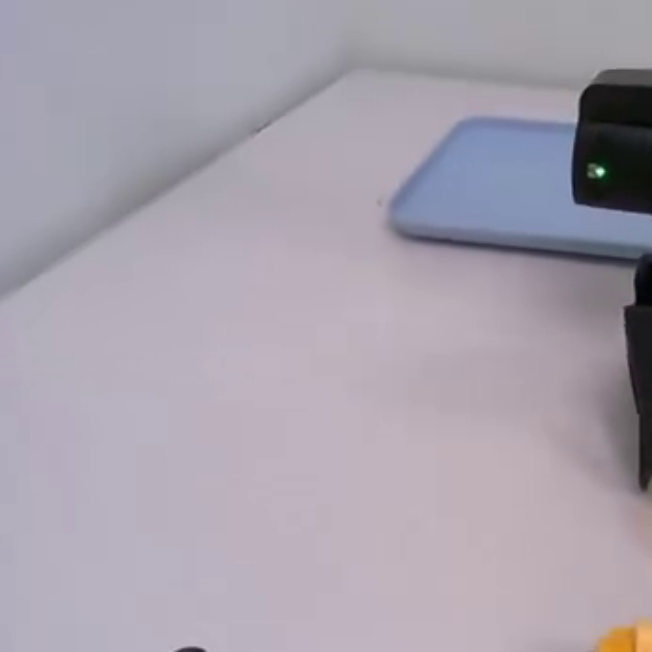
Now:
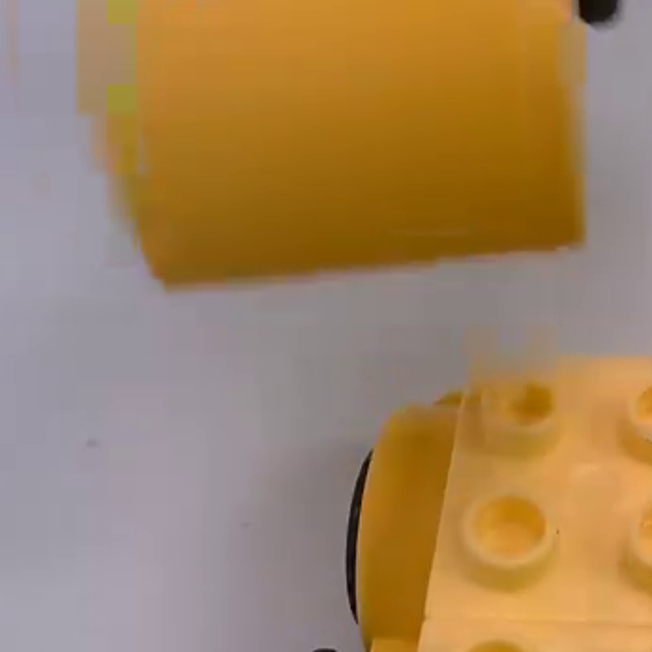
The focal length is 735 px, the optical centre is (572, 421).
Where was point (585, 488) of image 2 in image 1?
out of view
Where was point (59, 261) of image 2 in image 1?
[390, 513]
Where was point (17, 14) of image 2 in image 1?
[329, 327]
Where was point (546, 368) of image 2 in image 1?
out of view
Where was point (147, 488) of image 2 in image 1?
out of view
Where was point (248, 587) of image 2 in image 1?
out of view
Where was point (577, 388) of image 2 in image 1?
out of view
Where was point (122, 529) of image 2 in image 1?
out of view
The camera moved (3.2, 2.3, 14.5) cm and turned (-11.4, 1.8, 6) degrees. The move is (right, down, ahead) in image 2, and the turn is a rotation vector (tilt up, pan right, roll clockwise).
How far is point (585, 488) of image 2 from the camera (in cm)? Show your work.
Same point in image 1: out of view, so can't triangulate
Estimated depth ≈ 8.0 cm
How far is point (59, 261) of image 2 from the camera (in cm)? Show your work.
Same point in image 1: (390, 513)
Lens distortion: too large to triangulate
Estimated depth ≈ 16.8 cm
